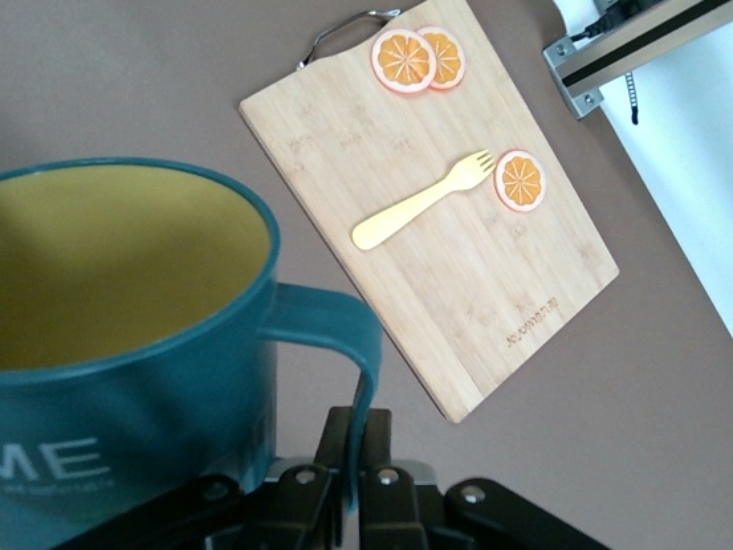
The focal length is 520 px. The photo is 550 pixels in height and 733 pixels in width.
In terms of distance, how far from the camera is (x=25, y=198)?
13.7 centimetres

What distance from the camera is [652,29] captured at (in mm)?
402

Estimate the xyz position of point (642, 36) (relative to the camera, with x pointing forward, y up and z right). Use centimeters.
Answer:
(41.3, 20.0, 23.1)

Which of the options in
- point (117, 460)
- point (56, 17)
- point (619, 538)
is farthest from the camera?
point (619, 538)

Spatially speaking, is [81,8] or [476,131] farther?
[476,131]

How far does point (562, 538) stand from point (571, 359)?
45.7cm

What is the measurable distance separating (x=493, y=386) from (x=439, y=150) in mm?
221

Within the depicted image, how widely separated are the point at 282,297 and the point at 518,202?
0.399 meters

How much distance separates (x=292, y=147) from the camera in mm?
416

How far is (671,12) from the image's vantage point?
15.11 inches

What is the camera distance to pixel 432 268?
454mm

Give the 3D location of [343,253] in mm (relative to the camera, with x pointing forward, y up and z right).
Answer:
(428, 18, -18)

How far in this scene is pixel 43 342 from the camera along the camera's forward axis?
0.158m

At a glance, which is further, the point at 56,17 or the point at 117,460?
the point at 56,17

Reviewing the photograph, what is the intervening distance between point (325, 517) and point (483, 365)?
369 mm

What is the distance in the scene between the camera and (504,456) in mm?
491

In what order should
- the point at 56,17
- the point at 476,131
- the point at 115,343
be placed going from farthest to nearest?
the point at 476,131 → the point at 56,17 → the point at 115,343

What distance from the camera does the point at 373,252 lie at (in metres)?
0.436

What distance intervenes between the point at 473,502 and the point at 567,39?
0.534 m

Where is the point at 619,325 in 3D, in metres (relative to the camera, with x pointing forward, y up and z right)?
(0.539, -0.054, 0.272)

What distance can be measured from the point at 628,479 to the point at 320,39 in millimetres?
541

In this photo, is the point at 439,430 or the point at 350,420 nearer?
the point at 350,420

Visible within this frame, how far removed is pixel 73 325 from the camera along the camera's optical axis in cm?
16.1
